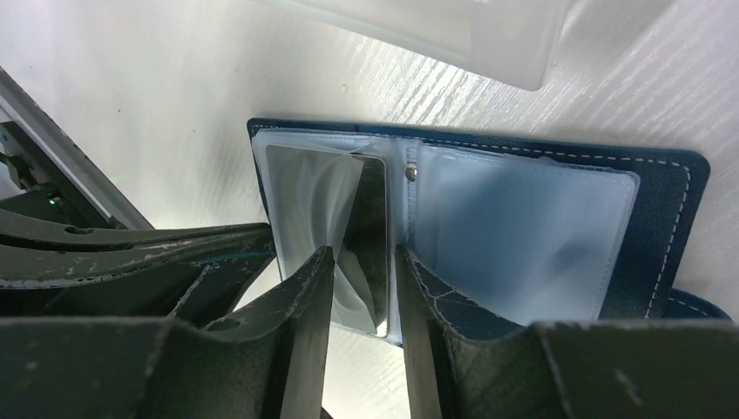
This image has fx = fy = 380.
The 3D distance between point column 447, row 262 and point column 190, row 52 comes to 15 cm.
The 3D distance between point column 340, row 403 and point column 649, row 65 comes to 22 cm.
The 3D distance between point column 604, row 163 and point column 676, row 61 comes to 3 cm.
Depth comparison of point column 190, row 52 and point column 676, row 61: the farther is point column 190, row 52.
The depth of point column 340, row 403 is 23 cm.
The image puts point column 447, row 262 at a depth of 14 cm.
